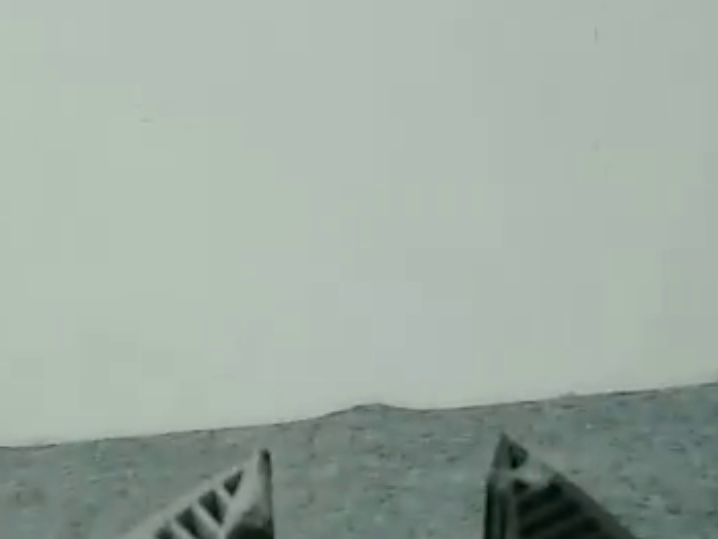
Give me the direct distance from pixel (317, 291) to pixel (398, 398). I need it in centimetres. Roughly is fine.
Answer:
7
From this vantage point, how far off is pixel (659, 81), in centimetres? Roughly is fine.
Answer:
42
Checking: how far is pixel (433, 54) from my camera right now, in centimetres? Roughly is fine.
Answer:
43
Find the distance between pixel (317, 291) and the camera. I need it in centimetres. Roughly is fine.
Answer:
48
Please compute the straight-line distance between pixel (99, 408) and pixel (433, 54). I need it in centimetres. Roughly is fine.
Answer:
26
